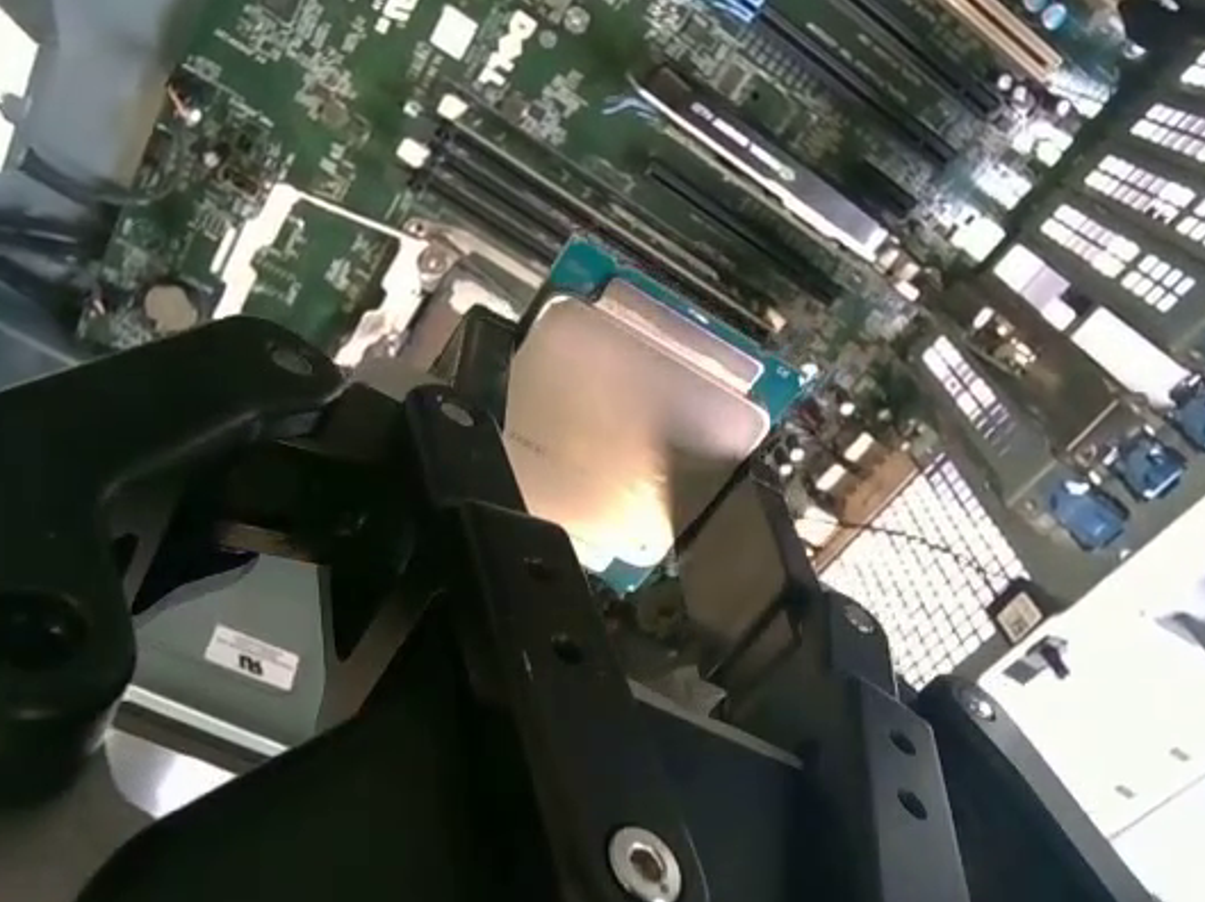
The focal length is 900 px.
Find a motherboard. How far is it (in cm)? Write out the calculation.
Position in the image: (798, 112)
Endpoints: (149, 153), (1058, 153)
Size in pixels = 1058 - 149 = 909 px
True size: about 33.1 cm
Distance from the camera = focal length * true size / size in pixels = 900 * 33.1 / 909 = 32.8 cm
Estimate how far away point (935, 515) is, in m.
0.333
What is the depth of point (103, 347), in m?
0.366
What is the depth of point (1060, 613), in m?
0.248
